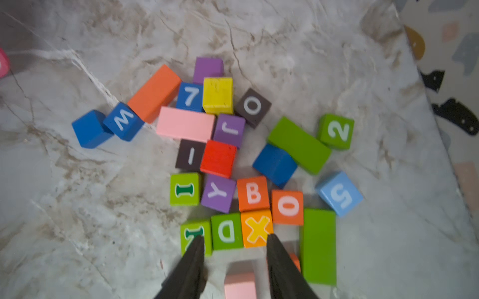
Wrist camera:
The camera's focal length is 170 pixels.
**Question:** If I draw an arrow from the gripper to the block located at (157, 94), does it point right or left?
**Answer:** Left

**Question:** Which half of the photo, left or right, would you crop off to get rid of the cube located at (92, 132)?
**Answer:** Left

